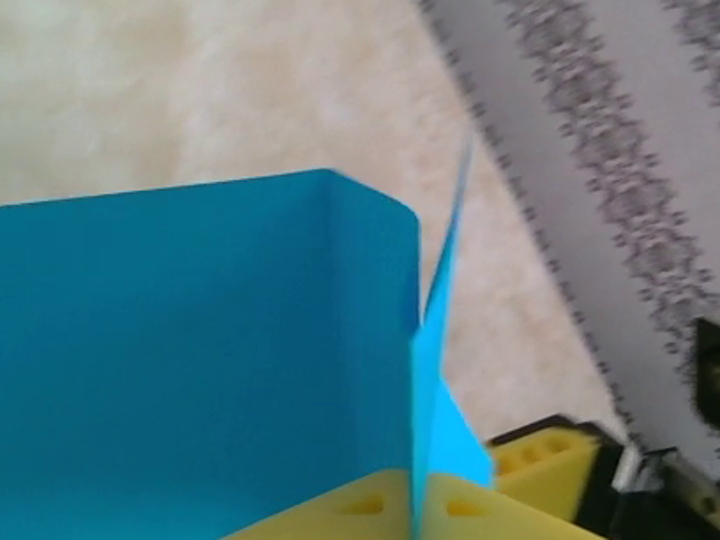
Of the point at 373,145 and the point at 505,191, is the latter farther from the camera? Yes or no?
yes
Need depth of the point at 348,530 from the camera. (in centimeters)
approximately 7.4 centimeters
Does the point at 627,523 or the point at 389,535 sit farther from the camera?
the point at 627,523
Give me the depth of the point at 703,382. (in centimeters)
approximately 19.5 centimeters
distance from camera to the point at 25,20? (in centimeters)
approximately 32.0 centimeters
